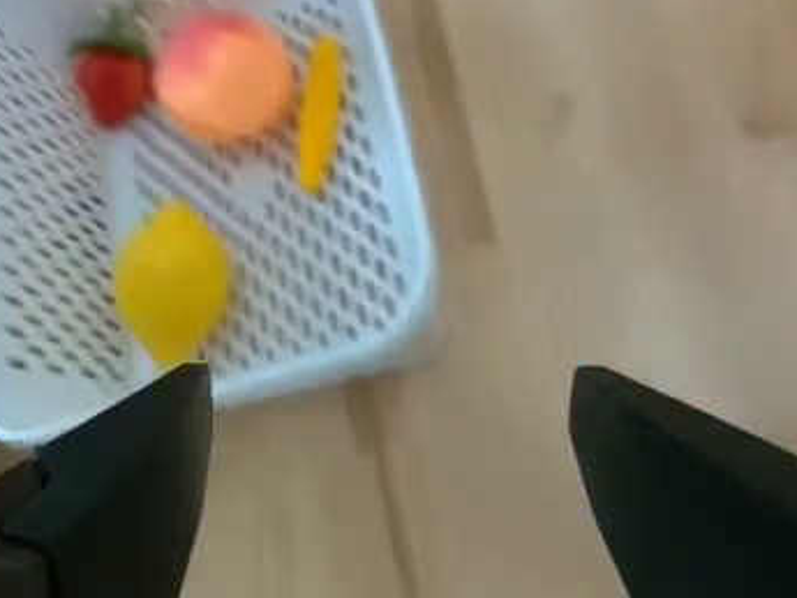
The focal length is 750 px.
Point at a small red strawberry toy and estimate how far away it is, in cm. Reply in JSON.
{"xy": [109, 81], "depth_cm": 31.9}
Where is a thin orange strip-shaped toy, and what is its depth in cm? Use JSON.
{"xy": [317, 116], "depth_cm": 29.5}
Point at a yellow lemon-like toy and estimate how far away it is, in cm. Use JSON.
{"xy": [172, 282], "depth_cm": 27.1}
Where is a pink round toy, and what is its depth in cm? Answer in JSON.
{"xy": [222, 79], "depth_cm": 27.8}
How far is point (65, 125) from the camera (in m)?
0.312
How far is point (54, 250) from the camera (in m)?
0.278
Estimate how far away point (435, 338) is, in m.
0.277
